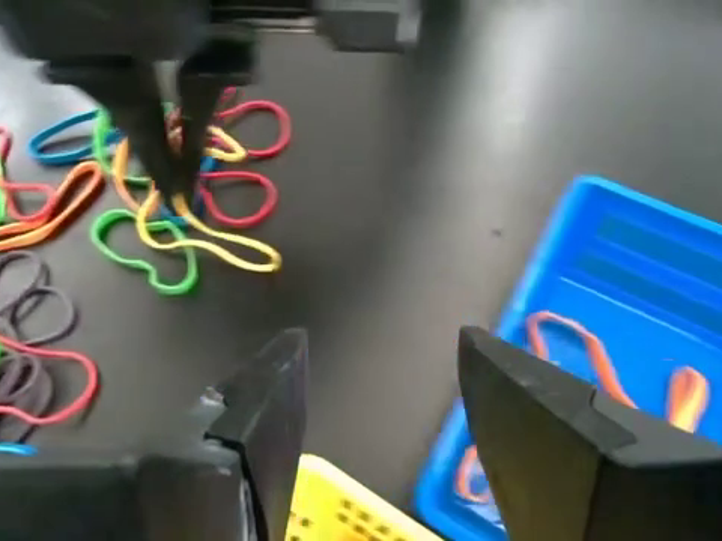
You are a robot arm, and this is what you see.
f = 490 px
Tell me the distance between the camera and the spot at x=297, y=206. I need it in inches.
Approx. 10.9 inches
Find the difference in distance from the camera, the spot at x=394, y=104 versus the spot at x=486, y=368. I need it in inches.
Approx. 8.9 inches
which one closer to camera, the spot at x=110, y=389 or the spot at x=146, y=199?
The spot at x=110, y=389
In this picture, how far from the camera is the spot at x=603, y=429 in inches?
Approx. 2.5 inches
